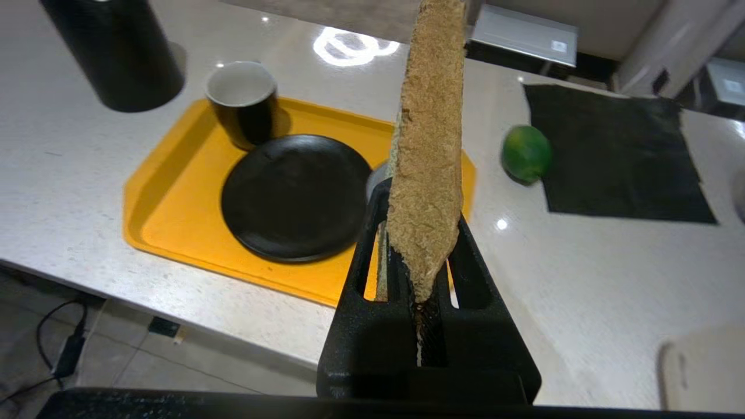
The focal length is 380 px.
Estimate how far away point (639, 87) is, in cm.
170.8
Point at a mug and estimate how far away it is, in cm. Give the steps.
Position in the image: (241, 85)
Edges: (228, 63), (267, 141)
Apparent size = sqrt((267 - 228)^2 + (141 - 63)^2) = 87 px
Actual size ≈ 11.3 cm
Distance from the camera = focal length * actual size / apparent size = 380 * 11.3 / 87 = 49.4 cm
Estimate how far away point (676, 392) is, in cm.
37.2
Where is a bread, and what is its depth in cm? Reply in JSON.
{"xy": [425, 201], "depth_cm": 8.6}
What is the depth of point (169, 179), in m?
0.505
